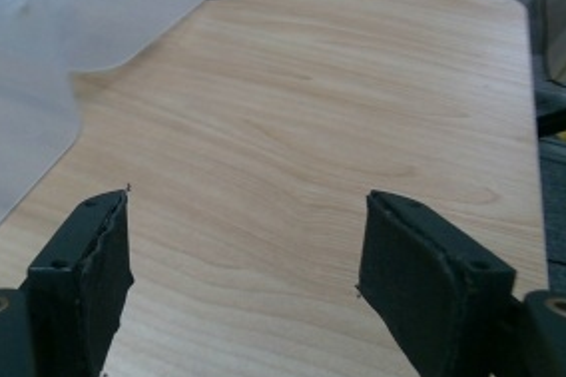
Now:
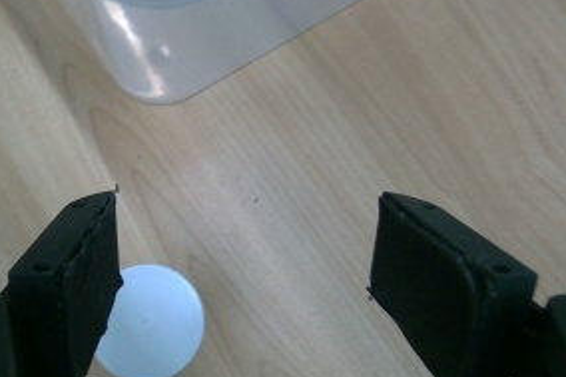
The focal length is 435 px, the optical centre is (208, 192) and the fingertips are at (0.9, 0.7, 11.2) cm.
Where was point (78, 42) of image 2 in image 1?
out of view
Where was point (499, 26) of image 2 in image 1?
[202, 113]
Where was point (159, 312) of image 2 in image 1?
out of view
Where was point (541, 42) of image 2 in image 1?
[243, 107]
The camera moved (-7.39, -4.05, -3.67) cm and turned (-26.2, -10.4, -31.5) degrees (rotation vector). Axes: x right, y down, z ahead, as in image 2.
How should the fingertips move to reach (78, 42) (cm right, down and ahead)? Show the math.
Match in image 1: out of view, so can't triangulate
Depth ≈ 22.5 cm
Right of the camera = (x − centre x) × depth ÷ focal length = (78 − 208) × 22.5 ÷ 435 = -6.7 cm
Down from the camera = (y − centre y) × depth ÷ focal length = (42 − 192) × 22.5 ÷ 435 = -7.8 cm
Offset = (right, down, depth) − fingertips = (-6.7, -7.8, 22.5) − (0.9, 0.7, 11.2) = (-7.6, -8.5, 11.3) cm
Between the fingers? no
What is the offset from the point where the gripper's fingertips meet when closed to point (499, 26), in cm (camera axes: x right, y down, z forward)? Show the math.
Match in image 1: (202, 113)
Lens distortion: small
Corrected for the turn = (202, 113) rotated by (26.2, 10.4, 31.5) degrees = (402, -87)
Shift in y = -87 − 26 = -113 px
Pixels from centre = -87 − 192 = -279 px
Depth = (focal length × move down − pixels from centre × move ahead) ÷ shift = (435 × (-4.05) − (-279) × (-3.67)) ÷ (-113) = (-1761.75 − 1023.93) ÷ (-113) = -2785.68 ÷ (-113) = 24.7 cm
Right of the camera ≈ 16.7 cm
Down from the camera ≈ -9.5 cm
Offset = (right, down, depth) − fingertips = (16.7, -9.5, 24.7) − (0.9, 0.7, 11.2) = (15.8, -10.2, 13.5) cm
Between the fingers? no
